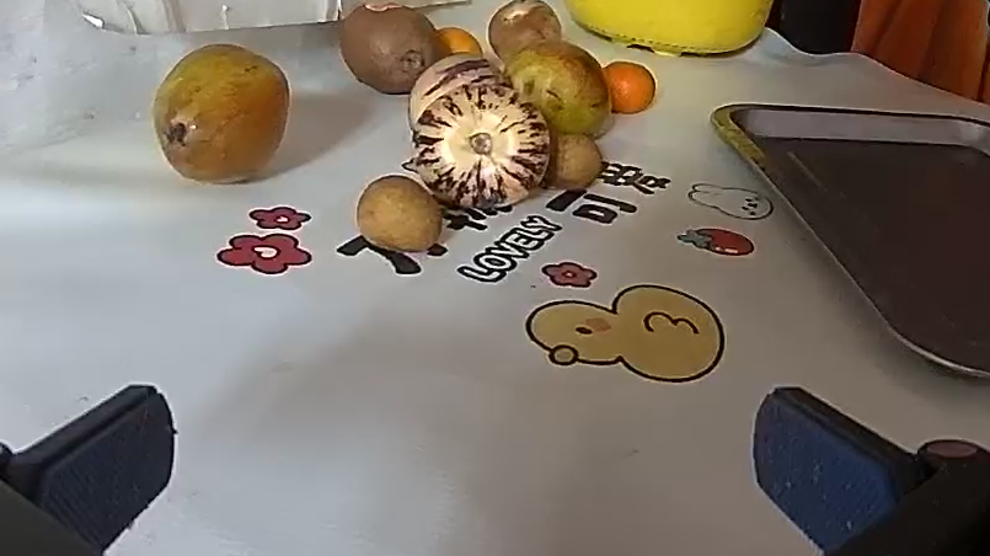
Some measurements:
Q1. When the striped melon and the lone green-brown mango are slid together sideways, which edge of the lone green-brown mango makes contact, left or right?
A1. Right

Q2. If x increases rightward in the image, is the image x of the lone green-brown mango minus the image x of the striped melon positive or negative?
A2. Negative

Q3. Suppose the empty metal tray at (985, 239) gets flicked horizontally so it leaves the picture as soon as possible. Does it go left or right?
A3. Right

